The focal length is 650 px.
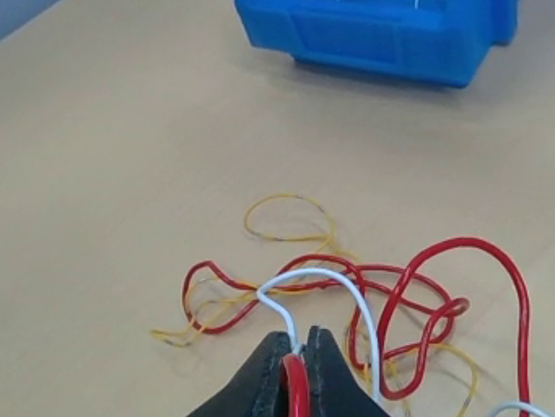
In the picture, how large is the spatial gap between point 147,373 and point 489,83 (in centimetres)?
24.8

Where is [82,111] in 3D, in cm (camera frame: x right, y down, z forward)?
(-13.9, -6.8, 47.8)

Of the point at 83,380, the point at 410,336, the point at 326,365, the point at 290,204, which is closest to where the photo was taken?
the point at 326,365

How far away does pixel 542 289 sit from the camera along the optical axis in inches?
10.98

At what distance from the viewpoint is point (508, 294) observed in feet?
0.93

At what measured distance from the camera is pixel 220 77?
45.4cm

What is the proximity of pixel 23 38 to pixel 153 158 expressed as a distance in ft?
0.78

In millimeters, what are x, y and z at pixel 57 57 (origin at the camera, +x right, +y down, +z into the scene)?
(-175, -119, 538)

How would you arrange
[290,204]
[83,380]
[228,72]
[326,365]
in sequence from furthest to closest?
[228,72], [290,204], [83,380], [326,365]

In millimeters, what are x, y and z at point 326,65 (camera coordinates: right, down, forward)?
(32, -92, 427)

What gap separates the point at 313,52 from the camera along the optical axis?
39.4cm

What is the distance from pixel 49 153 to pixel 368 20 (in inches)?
9.41

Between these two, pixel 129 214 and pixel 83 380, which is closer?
pixel 83 380

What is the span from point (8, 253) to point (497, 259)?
0.29 m

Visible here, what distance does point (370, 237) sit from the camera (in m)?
0.33

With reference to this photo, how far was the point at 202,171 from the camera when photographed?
0.40m

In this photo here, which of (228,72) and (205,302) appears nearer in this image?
(205,302)

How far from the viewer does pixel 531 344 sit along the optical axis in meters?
0.26

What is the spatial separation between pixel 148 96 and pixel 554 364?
1.066 feet

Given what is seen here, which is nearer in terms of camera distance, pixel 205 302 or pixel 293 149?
pixel 205 302

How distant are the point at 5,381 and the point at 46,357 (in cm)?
2.4

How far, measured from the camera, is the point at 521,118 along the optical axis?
1.142 ft

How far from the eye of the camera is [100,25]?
551mm
